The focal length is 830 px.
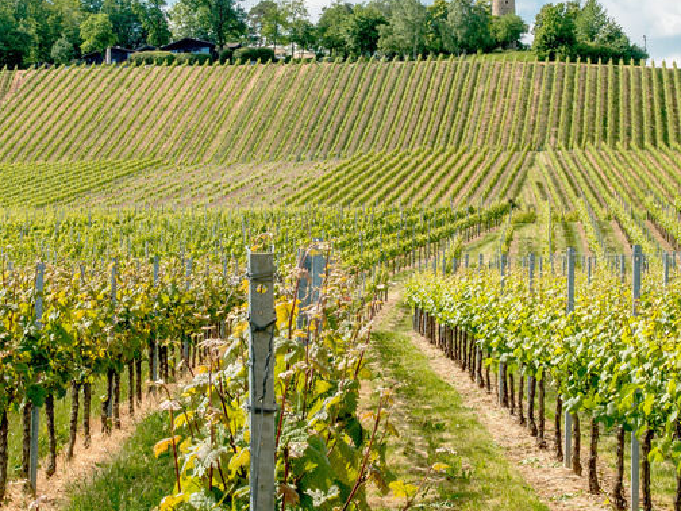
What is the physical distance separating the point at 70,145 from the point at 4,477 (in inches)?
2380

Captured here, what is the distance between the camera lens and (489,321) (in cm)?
1290

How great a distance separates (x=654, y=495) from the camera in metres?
8.42

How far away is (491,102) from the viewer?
6575 centimetres

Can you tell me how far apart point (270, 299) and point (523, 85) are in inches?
2688

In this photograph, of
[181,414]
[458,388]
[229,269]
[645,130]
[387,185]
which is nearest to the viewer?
[181,414]

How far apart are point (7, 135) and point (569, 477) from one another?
6553cm

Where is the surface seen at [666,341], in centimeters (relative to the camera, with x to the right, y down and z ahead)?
(250, 65, 630)

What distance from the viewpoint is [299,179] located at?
53.8 metres

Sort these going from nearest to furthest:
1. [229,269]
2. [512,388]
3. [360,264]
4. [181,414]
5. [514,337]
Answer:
[181,414], [514,337], [512,388], [229,269], [360,264]

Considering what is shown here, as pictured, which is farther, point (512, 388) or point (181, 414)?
point (512, 388)

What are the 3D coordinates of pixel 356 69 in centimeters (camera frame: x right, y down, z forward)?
(142, -1672, 7370)

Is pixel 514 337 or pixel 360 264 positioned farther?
pixel 360 264

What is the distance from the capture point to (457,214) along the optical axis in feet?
146

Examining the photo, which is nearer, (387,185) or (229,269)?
(229,269)

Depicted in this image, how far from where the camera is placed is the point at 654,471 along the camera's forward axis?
9.41 m

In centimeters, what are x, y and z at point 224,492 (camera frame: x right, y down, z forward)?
(-44, 91, 324)

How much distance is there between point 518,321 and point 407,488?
762 cm

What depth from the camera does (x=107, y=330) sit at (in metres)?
9.76

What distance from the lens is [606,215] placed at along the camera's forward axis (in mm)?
41331

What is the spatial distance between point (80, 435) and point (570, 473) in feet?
22.5

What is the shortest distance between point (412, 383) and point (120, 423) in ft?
17.6

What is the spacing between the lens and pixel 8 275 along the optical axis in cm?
1099
